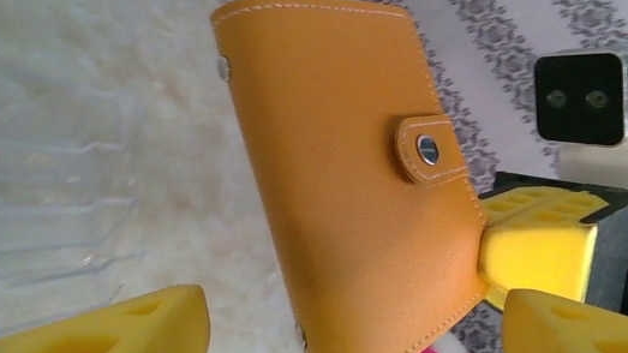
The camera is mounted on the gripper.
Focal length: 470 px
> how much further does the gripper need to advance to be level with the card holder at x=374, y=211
4.1 centimetres
